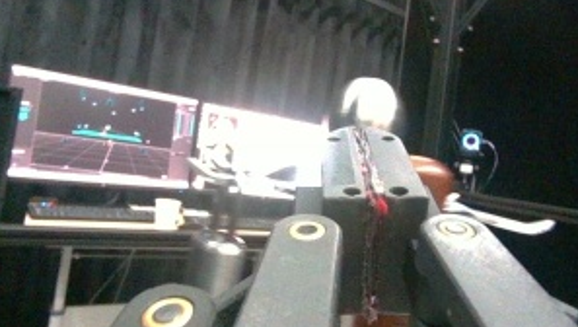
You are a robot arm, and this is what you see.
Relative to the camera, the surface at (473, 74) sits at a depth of 149 centimetres.
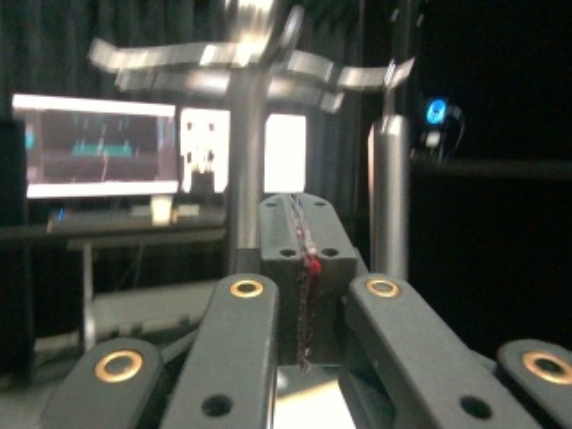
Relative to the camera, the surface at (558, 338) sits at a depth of 116 centimetres.
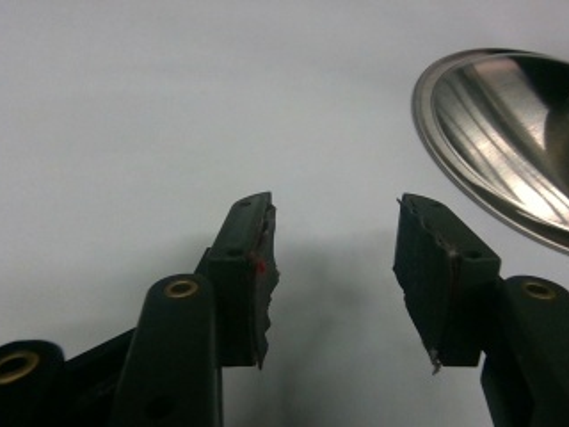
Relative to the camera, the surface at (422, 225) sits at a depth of 8 centimetres.
